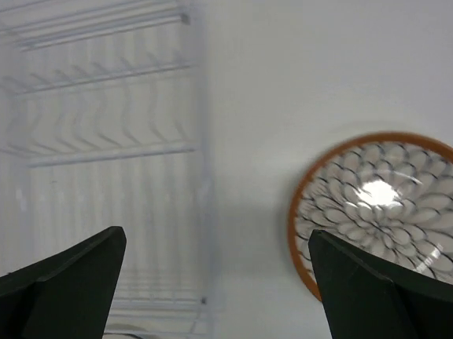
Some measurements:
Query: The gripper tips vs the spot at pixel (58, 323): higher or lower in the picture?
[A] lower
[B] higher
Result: B
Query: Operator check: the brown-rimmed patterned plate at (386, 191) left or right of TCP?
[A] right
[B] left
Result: A
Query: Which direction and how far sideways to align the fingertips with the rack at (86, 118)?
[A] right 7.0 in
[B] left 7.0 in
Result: B
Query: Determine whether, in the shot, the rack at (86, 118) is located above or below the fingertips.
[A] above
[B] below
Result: A
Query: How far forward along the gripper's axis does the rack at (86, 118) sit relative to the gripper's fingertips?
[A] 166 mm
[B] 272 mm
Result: B
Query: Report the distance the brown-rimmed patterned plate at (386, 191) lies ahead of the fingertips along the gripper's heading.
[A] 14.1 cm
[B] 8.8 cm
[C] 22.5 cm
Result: A
